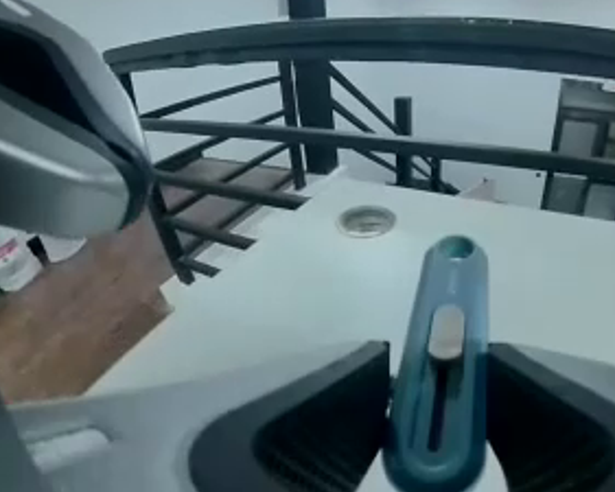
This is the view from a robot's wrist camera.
1. I'm checking: the point at (456,322) further than 19 centimetres from the camera?
No
2. Tell me which of the point at (294,425) and the knife @ (443,337) is more distant from the lens.
The knife @ (443,337)
3. Find the real distance, not the image one, between the knife @ (443,337) and the point at (416,479). Answer in cm. Round it. Spell it out.
Four centimetres
4. How far away does the point at (395,464) sit from the point where this was shot? Answer in cm. Round it. Spell it out.
Nine centimetres
5. Please identify which of the point at (471,427) and the point at (550,458) is nearest the camera.
The point at (550,458)
6. Work out how far the point at (386,440) is from the camera's viewpoint. Answer in cm. Round it. Spell it out.
Ten centimetres
